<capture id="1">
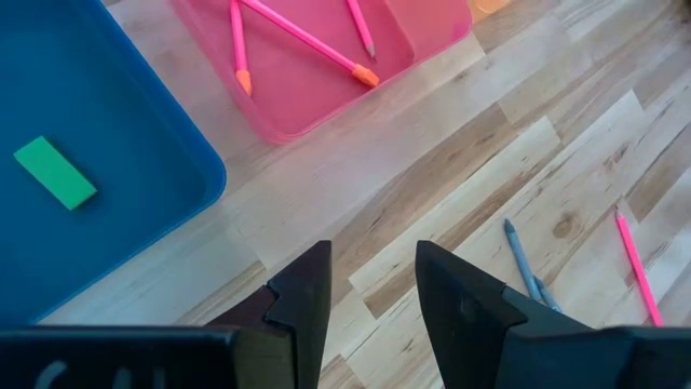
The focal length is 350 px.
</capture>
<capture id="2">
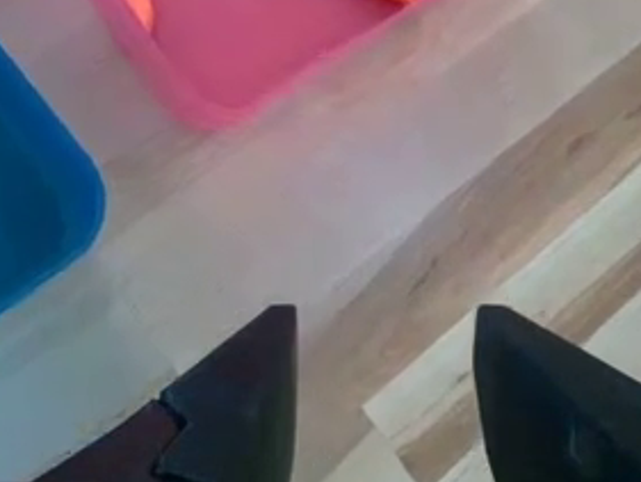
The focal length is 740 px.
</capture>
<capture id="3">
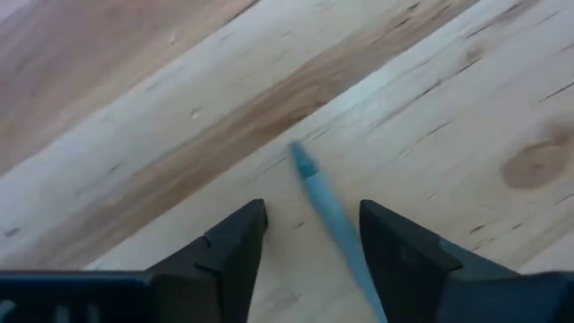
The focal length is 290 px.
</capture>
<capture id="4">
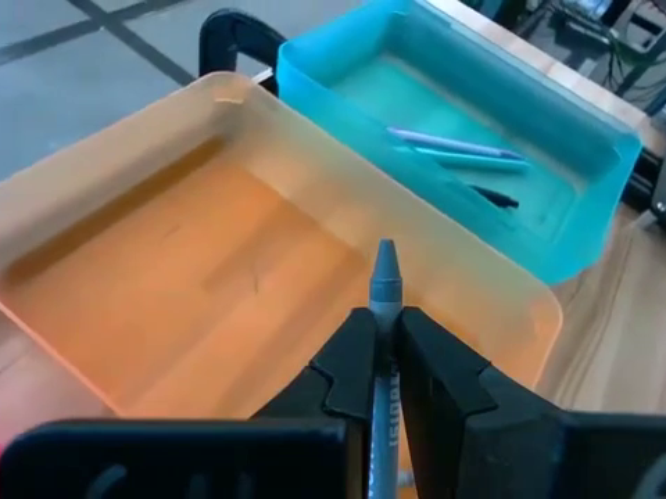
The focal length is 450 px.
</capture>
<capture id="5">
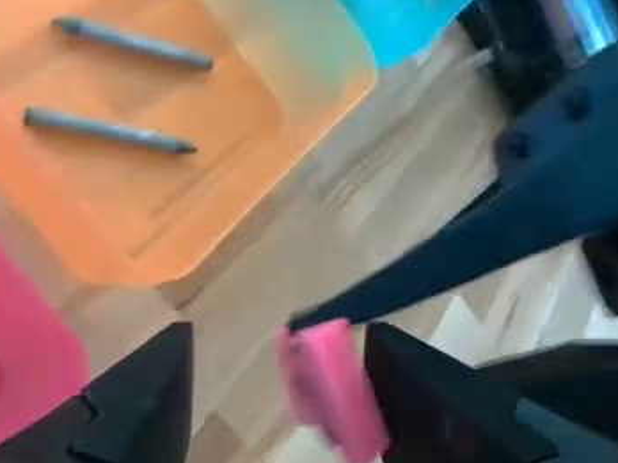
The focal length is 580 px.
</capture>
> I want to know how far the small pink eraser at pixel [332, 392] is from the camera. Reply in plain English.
Depth: 9.8 centimeters.
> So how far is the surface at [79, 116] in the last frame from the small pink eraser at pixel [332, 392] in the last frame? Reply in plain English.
My estimate is 21.3 centimeters.
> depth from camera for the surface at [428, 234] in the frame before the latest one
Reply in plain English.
27.6 centimeters.
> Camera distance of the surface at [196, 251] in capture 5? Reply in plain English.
The depth is 28.8 centimeters.
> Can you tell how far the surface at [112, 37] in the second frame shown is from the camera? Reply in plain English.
27.3 centimeters, roughly.
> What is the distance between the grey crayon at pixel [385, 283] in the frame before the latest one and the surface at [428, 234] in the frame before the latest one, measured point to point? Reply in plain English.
Looks like 18.3 centimeters.
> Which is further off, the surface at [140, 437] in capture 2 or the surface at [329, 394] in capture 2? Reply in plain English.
The surface at [329, 394] in capture 2 lies farther out.
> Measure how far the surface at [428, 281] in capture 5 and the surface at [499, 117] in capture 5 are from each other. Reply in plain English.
It comes to 41.8 centimeters.
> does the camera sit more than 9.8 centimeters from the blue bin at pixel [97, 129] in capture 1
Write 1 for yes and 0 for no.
1
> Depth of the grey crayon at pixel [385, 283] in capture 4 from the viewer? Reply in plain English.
About 10.0 centimeters from the camera.
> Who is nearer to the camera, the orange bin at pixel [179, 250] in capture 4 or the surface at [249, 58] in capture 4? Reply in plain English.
The orange bin at pixel [179, 250] in capture 4 sits closer.
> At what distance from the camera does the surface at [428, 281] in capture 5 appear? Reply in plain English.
Estimated at 12.3 centimeters.
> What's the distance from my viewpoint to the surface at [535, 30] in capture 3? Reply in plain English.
Depth: 10.4 centimeters.
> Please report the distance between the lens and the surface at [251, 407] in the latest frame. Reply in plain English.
Roughly 28.6 centimeters.
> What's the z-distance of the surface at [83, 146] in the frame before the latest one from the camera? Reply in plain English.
Its depth is about 24.2 centimeters.
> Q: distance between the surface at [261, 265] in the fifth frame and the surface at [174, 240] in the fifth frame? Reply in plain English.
Close to 5.4 centimeters.
